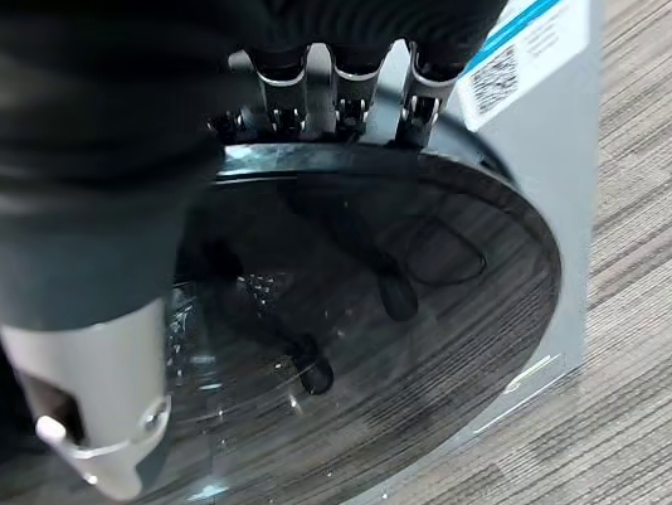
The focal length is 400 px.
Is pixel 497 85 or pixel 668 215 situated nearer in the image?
pixel 497 85

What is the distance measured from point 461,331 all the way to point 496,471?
0.381 m

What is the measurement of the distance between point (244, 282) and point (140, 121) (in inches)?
6.59

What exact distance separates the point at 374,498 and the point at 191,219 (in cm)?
57.3

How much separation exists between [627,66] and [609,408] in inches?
24.75

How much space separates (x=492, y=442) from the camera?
56.3 centimetres

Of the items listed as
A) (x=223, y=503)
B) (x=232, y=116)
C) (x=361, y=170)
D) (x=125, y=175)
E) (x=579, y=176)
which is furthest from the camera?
(x=223, y=503)

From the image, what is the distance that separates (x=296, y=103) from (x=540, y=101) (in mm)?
123

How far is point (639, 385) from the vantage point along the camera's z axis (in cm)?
52.8

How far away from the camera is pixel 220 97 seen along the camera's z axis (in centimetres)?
5.7

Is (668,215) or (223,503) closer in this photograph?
(223,503)

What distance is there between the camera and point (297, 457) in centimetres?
35.9

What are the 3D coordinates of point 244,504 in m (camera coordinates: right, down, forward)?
(-0.083, 0.228, 0.359)

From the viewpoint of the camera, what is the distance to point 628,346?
0.553 meters

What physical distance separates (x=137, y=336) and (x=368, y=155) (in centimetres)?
12.4

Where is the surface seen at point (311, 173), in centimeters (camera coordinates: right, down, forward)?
(-1.0, -3.2, 15.9)

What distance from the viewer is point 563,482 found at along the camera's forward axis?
0.509 m

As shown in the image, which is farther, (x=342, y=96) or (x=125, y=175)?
(x=342, y=96)

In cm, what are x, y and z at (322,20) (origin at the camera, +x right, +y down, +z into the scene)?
(-0.2, -4.0, 6.8)

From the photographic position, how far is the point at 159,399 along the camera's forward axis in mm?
73

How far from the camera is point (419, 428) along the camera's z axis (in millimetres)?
380

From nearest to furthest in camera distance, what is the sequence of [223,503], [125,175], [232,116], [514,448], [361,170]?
[125,175]
[232,116]
[361,170]
[223,503]
[514,448]

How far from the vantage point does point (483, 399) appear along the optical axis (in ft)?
1.228
